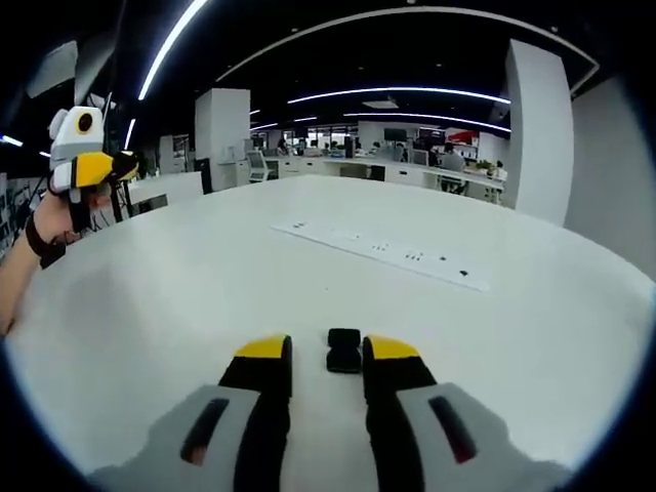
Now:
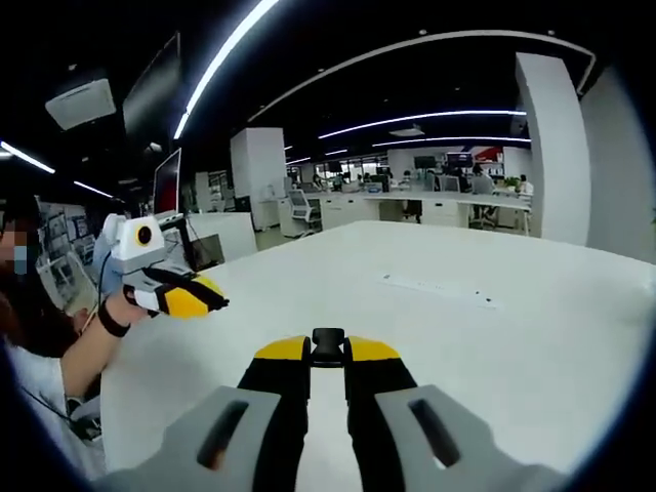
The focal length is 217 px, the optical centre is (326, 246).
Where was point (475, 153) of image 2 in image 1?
[449, 133]
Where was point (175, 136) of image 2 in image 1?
[141, 95]
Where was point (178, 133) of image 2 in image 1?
[144, 92]
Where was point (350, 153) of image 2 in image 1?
[319, 121]
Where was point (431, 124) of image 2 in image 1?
[407, 99]
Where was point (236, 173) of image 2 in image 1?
[198, 135]
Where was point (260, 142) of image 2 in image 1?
[225, 104]
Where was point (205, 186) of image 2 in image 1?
[169, 149]
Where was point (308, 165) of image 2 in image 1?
[275, 131]
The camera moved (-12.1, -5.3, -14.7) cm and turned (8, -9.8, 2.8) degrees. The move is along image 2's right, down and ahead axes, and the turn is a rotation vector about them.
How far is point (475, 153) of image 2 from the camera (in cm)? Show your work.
Same point in image 1: (449, 133)
Lens distortion: too large to triangulate
Depth ≈ 423.4 cm
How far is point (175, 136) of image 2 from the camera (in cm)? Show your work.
Same point in image 1: (141, 95)
Lens distortion: too large to triangulate
Depth ≈ 340.1 cm
